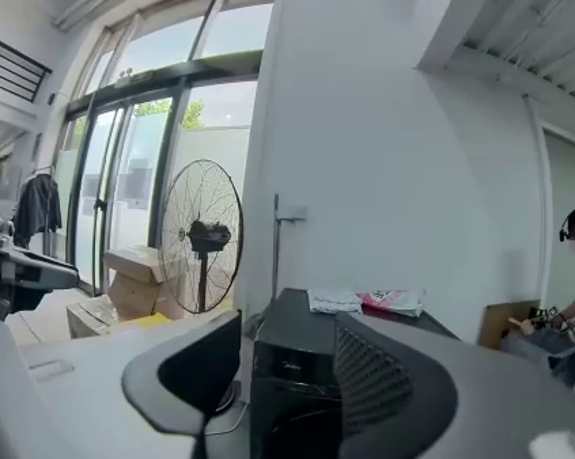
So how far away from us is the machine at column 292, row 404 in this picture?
It's about 47.2 cm away.

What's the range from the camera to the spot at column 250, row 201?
That's 123.4 cm.

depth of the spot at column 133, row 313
Roughly 112.7 cm from the viewpoint.

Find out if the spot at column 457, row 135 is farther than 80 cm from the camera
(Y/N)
Y

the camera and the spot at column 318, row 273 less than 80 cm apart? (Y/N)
N

